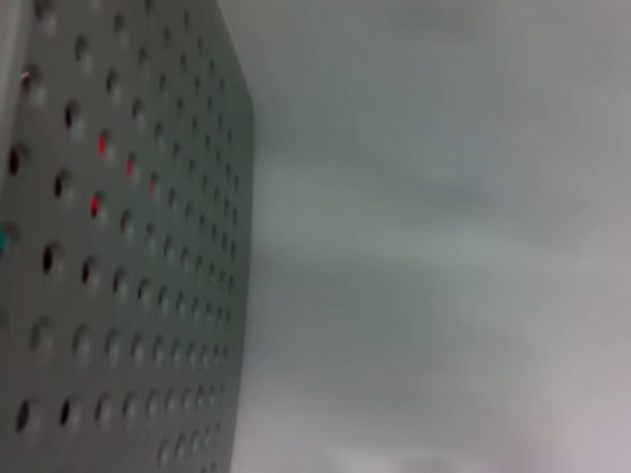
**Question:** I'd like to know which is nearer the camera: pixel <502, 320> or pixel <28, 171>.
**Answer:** Pixel <28, 171> is closest.

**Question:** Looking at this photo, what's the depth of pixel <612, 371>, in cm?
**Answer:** About 19.1 centimetres from the camera.

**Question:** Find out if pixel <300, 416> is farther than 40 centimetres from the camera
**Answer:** nope

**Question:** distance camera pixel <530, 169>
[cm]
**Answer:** Roughly 20.7 centimetres from the viewpoint.

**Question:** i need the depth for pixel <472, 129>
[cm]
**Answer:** 21.2 centimetres, roughly.

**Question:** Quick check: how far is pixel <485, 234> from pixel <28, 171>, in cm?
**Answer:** ~16.0 centimetres

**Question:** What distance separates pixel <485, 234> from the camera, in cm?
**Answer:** About 20.4 centimetres from the camera.

